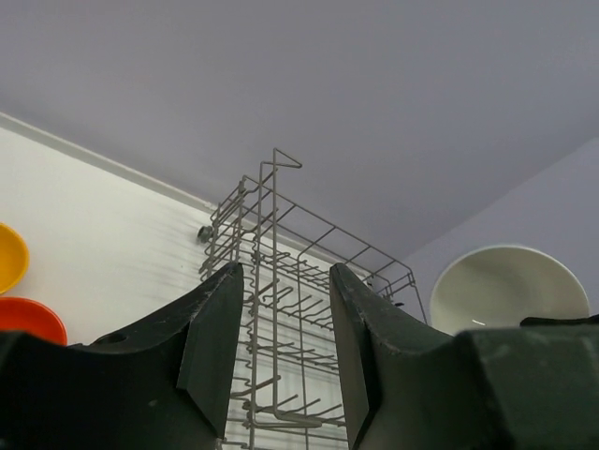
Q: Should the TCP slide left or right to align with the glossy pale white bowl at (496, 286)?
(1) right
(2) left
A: 1
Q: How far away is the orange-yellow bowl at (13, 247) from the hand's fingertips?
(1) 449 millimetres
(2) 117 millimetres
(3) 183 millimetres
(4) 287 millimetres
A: 1
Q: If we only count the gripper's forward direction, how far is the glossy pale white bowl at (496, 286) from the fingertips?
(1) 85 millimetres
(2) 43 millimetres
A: 1
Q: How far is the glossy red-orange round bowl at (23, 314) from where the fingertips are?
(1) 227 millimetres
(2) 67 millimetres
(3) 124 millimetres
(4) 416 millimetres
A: 4
